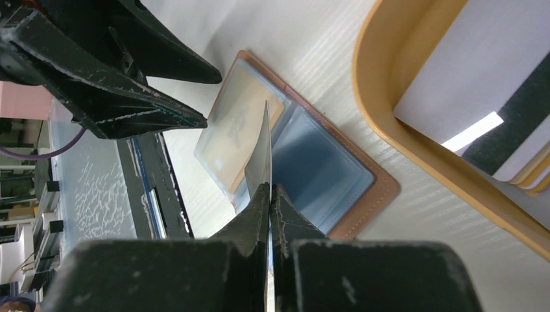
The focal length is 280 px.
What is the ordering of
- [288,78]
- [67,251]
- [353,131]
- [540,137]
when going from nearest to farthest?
[540,137], [353,131], [288,78], [67,251]

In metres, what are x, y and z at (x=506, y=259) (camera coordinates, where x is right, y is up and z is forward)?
(0.095, -0.042, 0.114)

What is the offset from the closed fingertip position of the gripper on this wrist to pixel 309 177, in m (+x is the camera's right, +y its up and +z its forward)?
(0.024, 0.004, 0.024)

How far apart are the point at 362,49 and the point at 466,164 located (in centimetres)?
6.5

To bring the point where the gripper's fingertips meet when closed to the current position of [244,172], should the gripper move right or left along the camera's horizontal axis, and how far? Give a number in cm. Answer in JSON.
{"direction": "left", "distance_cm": 2.0}

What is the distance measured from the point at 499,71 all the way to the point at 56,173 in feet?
3.00

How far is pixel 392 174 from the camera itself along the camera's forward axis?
146 mm

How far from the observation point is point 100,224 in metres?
0.46

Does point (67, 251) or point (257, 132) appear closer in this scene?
point (257, 132)

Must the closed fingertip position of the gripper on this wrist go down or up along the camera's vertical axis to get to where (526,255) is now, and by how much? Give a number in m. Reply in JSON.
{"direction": "down", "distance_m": 0.022}

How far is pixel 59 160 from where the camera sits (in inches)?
27.64

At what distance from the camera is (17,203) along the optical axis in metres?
3.40

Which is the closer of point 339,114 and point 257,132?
point 339,114

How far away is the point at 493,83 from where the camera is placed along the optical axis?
0.347 feet

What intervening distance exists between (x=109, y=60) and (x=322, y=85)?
16.8cm

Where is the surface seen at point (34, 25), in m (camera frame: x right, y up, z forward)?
(-0.127, 0.070, 0.148)

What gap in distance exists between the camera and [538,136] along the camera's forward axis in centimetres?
9.6

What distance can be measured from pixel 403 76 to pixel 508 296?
10.3cm

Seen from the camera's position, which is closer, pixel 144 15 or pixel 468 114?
pixel 468 114

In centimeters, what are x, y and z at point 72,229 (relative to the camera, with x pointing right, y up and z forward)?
(-43.0, -15.5, 59.3)

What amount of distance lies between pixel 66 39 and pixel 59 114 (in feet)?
2.35

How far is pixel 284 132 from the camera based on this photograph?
186mm

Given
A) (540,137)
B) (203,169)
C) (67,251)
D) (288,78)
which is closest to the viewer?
(540,137)

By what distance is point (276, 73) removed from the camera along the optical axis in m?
0.20

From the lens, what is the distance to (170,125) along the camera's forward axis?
222mm

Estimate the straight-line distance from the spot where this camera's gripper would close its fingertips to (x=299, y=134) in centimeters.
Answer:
4.6

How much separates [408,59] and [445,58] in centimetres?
1.7
